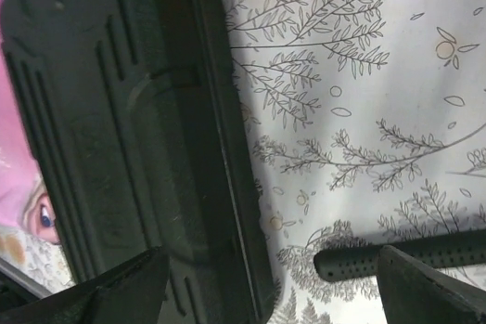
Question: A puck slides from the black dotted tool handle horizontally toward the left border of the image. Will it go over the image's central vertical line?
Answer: yes

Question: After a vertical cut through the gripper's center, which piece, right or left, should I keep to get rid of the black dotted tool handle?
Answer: left

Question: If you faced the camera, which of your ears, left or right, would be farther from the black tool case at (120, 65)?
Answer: left

